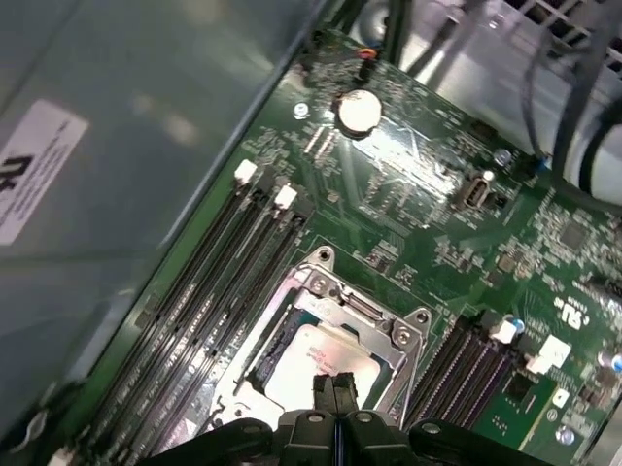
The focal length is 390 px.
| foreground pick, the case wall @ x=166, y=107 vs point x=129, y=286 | the case wall @ x=166, y=107 |
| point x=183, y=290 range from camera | 179 millimeters |
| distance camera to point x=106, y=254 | 127 millimeters |
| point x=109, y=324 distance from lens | 175 millimeters |
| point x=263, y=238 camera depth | 180 millimeters |
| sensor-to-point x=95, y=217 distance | 106 millimeters |
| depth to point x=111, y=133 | 89 millimeters |
